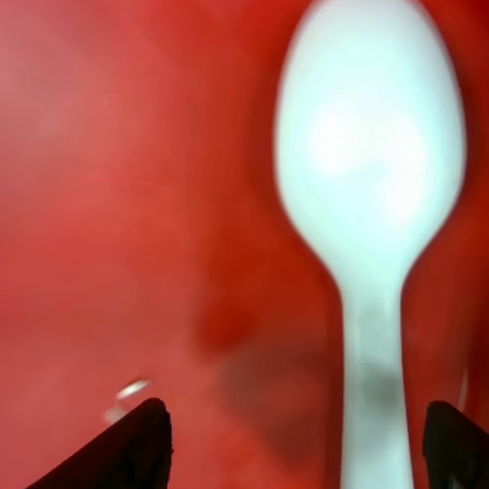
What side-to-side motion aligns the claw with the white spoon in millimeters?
right 13

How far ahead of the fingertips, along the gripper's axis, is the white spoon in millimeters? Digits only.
14

